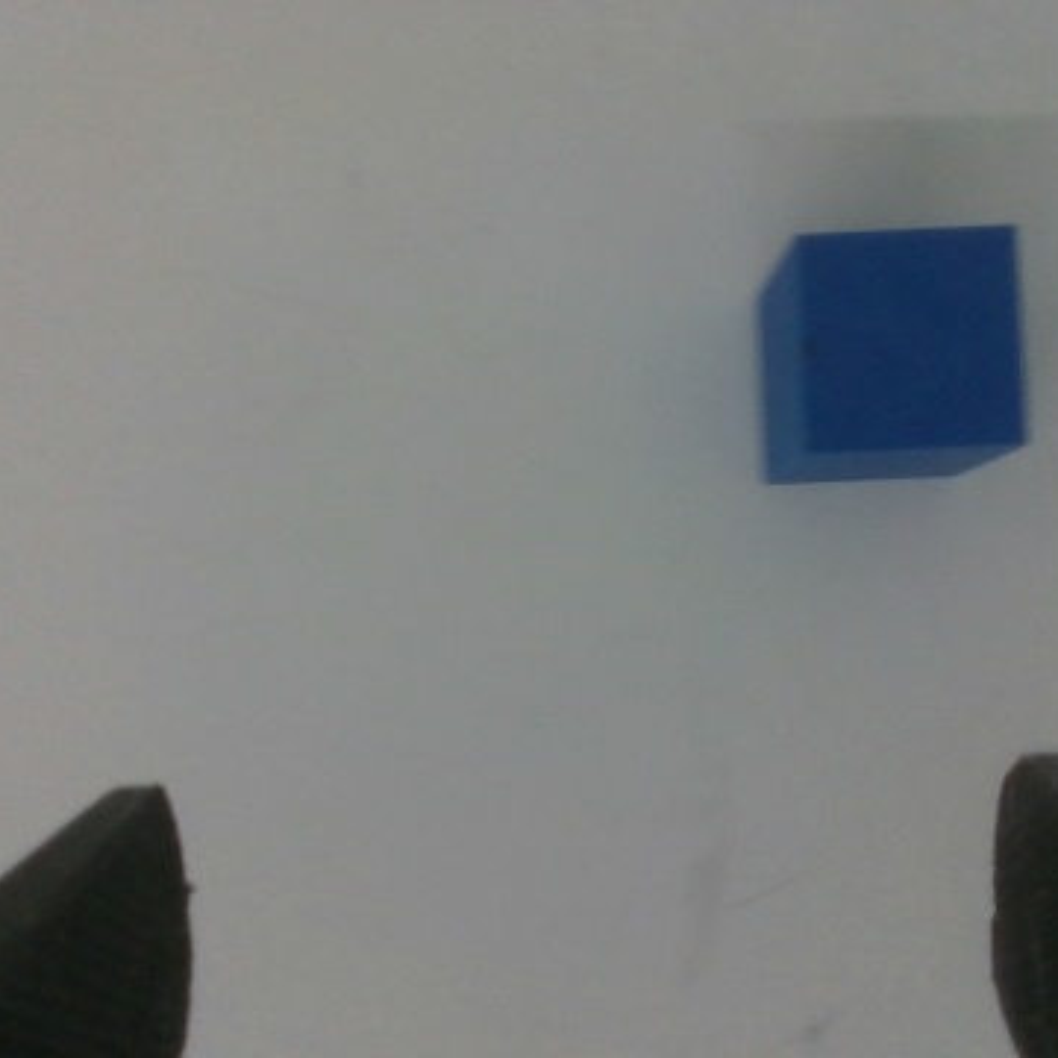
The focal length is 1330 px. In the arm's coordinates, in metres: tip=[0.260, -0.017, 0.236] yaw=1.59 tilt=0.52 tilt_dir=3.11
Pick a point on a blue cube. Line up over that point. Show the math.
Blue cube: pixel (891, 354)
Spot straight below the gripper: (571, 768)
Offset right in the picture: about 0.073 m
Offset up in the picture: about 0.089 m
Picture right, in the arm's axes = (cos(yaw), sin(yaw)) = (cos(1.59), sin(1.59)) = (-0.019, 1.000)
Picture up, in the arm's axes = (-sin(yaw), cos(yaw)) = (-1.000, -0.019)
Move = offset right * picture right + offset up * picture up = 0.073 * (-0.019, 1.000) + 0.089 * (-1.000, -0.019) = (-0.090, 0.071) m
Target = tip + move = (0.260, -0.017) + (-0.090, 0.071) = (0.170, 0.054) m
Distance to move = sqrt((-0.090)^2 + 0.071^2) = 0.115 m
Lined up before moving (within 0.02 m)? 0.115 >= 0.02, so no
